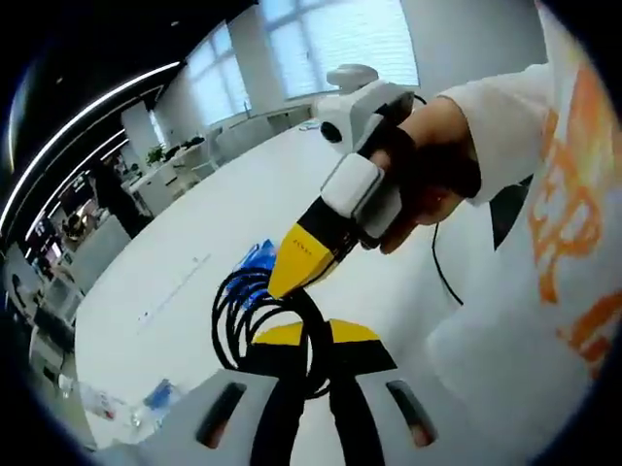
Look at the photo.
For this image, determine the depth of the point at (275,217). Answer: Estimated at 50.0 cm.
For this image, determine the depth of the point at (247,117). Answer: Estimated at 281.3 cm.
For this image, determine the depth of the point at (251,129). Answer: Estimated at 133.1 cm.
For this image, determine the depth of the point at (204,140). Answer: Estimated at 270.8 cm.
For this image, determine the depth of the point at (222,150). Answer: Estimated at 121.2 cm.
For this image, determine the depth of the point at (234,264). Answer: Estimated at 40.5 cm.
